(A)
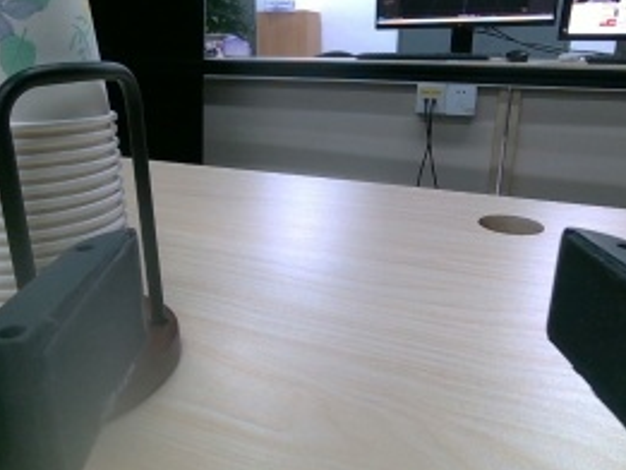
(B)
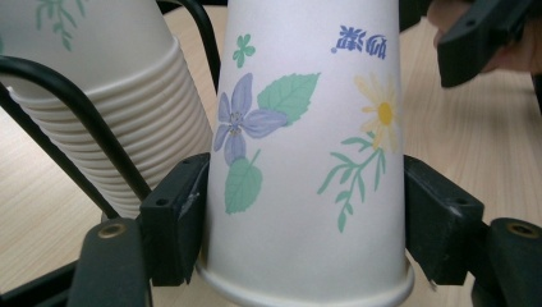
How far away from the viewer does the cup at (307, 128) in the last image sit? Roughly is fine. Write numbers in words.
two inches
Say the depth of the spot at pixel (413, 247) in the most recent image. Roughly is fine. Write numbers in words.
three inches
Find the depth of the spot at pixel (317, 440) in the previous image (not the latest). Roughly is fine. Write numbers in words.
eight inches
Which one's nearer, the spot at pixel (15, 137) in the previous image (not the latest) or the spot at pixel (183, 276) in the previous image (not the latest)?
the spot at pixel (15, 137) in the previous image (not the latest)
